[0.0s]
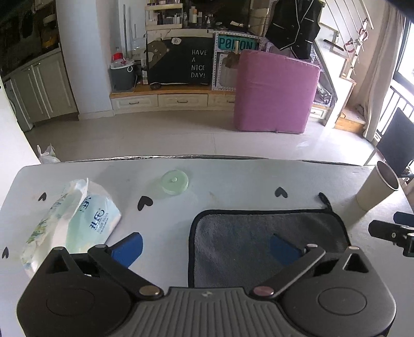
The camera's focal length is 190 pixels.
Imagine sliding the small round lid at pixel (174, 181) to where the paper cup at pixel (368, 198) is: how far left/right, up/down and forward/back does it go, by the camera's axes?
right: 42.7 cm; down: 3.4 cm; back: 2.5 cm
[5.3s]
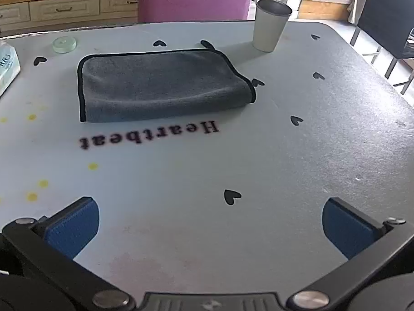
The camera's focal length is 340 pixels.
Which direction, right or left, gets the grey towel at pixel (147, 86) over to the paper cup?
right
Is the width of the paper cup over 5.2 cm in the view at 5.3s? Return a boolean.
true
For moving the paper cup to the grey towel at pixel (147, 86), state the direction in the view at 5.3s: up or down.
down
